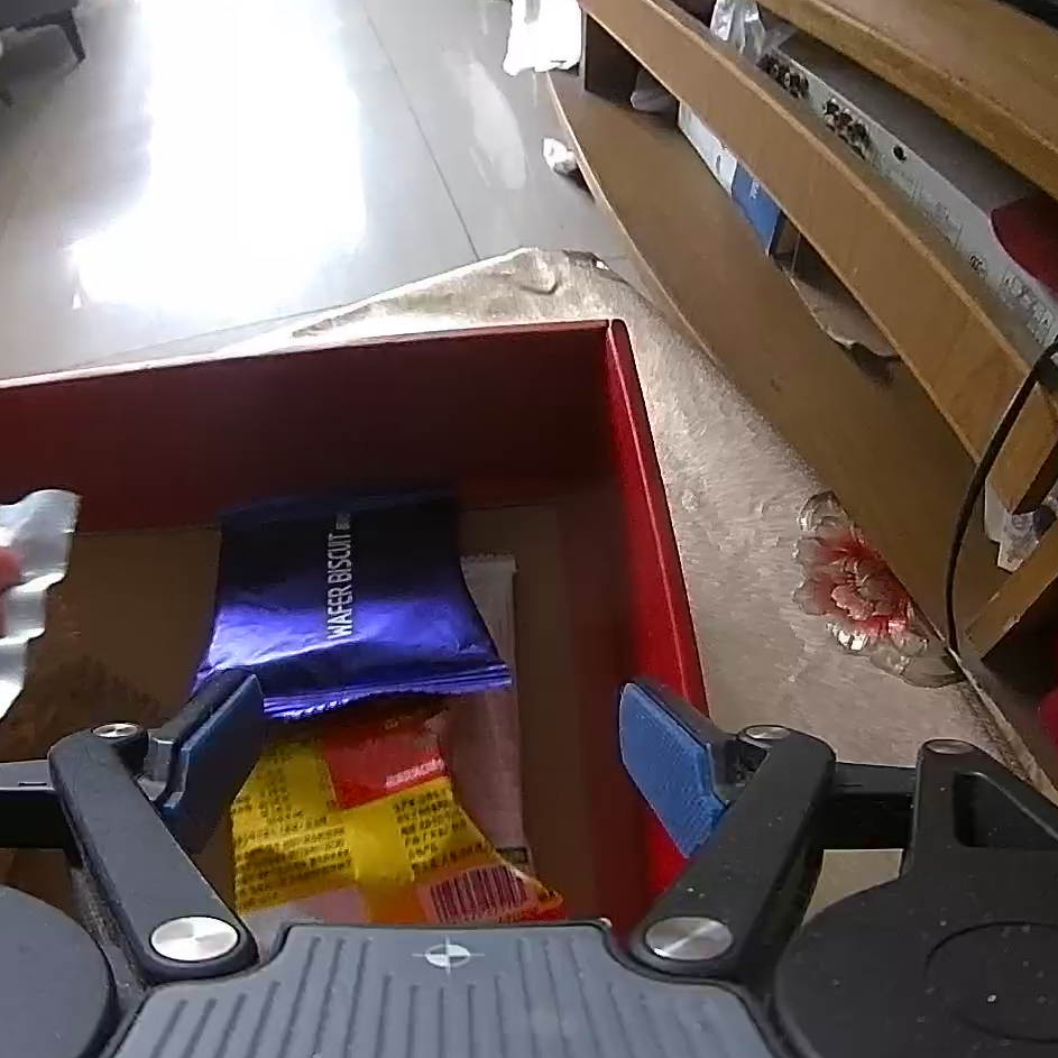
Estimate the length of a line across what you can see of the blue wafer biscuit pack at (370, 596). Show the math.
Actual size ≈ 6.5 cm
Endpoints: (215, 620), (464, 582)
Size in the image = √((464 - 215)² + (620 - 582)²) = 252 px
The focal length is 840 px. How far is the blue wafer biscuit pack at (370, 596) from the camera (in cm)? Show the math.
Distance from the camera = focal length · actual size / size in the image = 840 · 6.5 / 252 = 21.7 cm
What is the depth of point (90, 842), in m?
0.069
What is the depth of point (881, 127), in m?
0.351
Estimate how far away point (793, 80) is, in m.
0.408
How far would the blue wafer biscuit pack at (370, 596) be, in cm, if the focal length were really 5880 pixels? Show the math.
Distance from the camera = focal length · actual size / size in the image = 5880 · 6.5 / 252 = 151.7 cm
